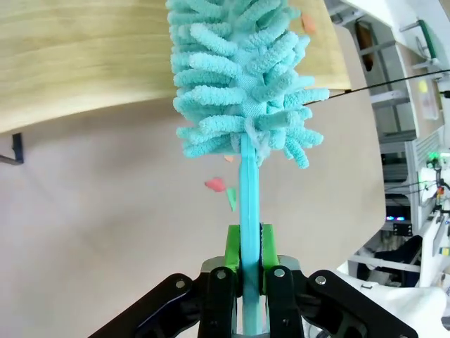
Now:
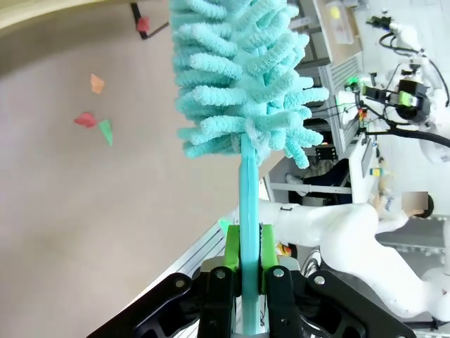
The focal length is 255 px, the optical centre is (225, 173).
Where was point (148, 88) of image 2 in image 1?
[273, 163]
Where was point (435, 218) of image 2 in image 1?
out of view
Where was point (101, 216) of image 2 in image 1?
hidden
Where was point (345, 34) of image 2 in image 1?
[431, 109]
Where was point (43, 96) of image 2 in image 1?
[180, 155]
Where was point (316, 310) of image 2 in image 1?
on the gripper
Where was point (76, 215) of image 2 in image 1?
[191, 271]
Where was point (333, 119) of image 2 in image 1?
[414, 196]
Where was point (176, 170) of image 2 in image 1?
[285, 242]
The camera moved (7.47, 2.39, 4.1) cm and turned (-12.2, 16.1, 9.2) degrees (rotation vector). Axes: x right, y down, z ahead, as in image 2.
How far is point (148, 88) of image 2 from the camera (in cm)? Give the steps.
Same point in image 1: (273, 163)
Lens distortion: too large to triangulate
Depth by eye ≈ 38.1 cm
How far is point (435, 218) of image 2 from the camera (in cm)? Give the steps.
Same point in image 1: out of view, so can't triangulate
Depth by eye ≈ 266.3 cm
